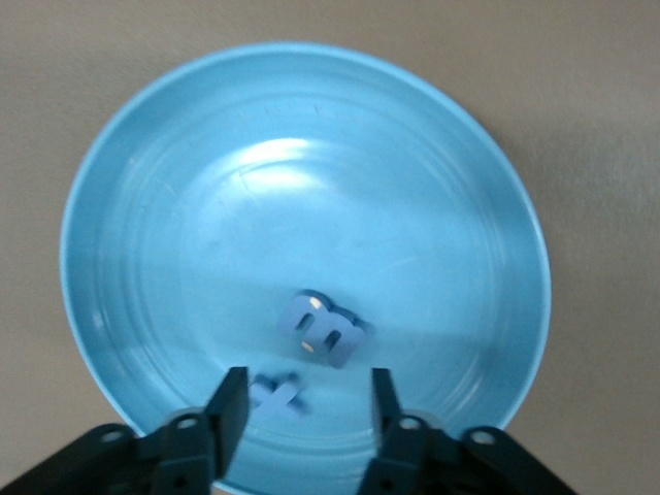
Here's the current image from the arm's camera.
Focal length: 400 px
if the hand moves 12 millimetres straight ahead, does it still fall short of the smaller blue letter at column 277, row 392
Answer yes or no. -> yes
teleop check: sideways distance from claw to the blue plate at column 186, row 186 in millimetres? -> Probably 53 millimetres to the left.
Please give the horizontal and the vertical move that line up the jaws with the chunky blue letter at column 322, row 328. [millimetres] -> 5 millimetres to the right and 27 millimetres up.
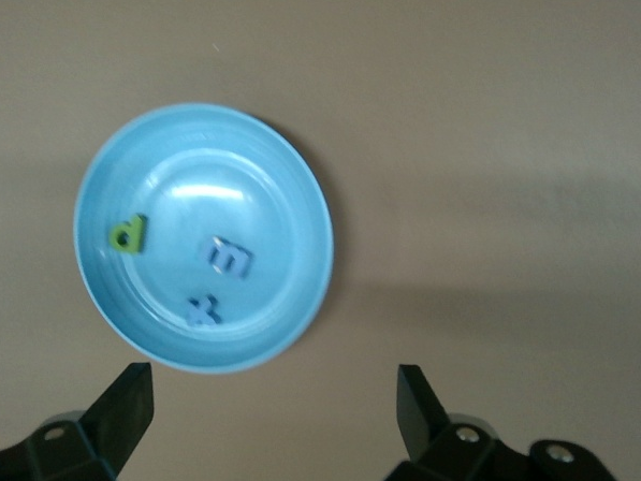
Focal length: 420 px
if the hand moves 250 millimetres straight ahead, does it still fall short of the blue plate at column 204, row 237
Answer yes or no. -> no
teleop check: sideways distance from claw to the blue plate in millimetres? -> Probably 66 millimetres to the left.
